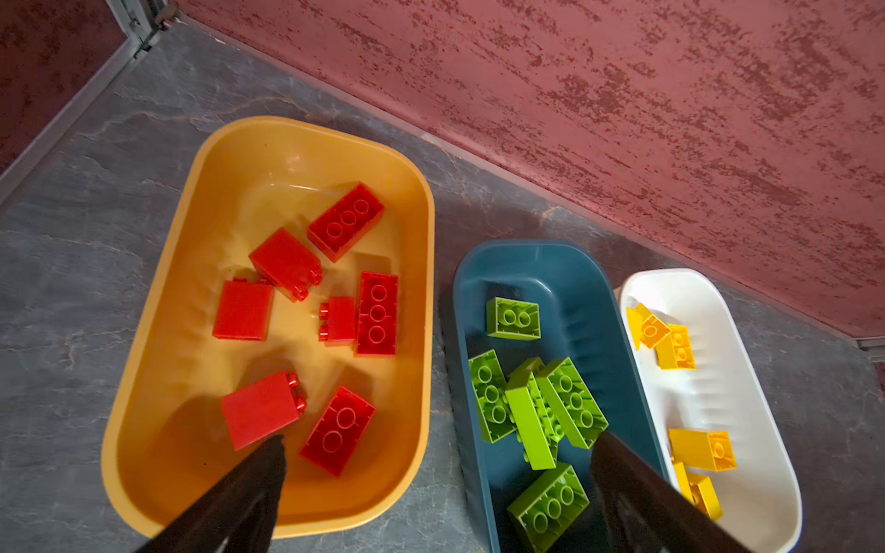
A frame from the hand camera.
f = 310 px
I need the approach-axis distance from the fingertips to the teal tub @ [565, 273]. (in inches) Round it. 9 inches
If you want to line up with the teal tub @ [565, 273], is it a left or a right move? Right
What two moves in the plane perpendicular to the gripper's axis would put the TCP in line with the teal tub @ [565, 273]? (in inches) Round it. 5 inches to the right, 2 inches down
